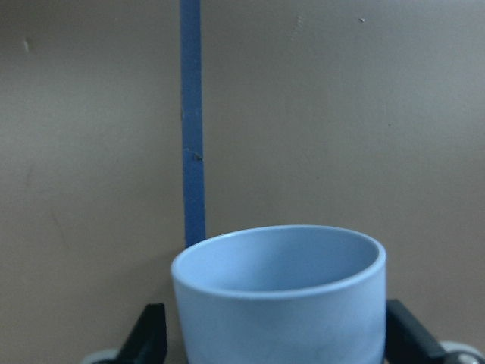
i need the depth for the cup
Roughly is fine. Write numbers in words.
One hundred nineteen millimetres
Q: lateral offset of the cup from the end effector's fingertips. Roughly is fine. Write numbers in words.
Right by four millimetres
